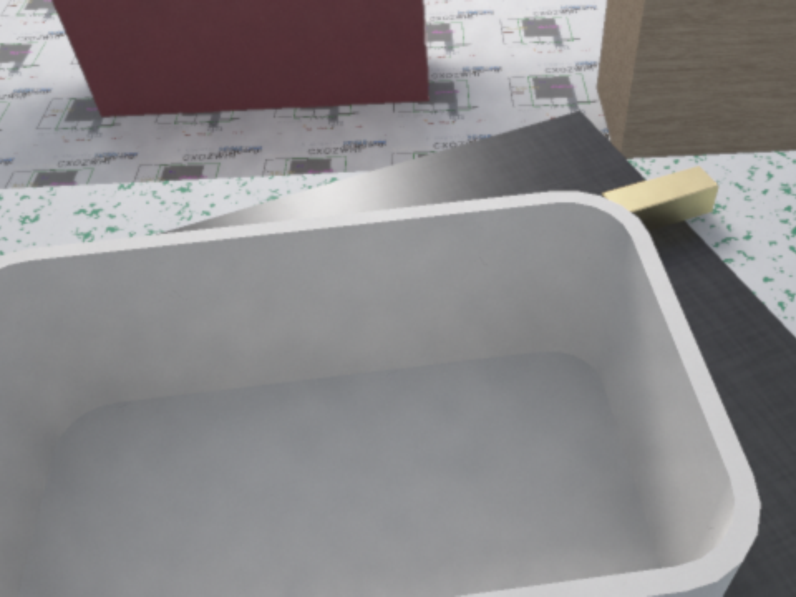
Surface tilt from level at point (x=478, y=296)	90 deg
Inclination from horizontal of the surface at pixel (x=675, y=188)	2 deg
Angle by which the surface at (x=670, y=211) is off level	90 deg
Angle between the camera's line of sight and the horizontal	48 deg
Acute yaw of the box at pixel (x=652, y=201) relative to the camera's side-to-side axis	18 deg
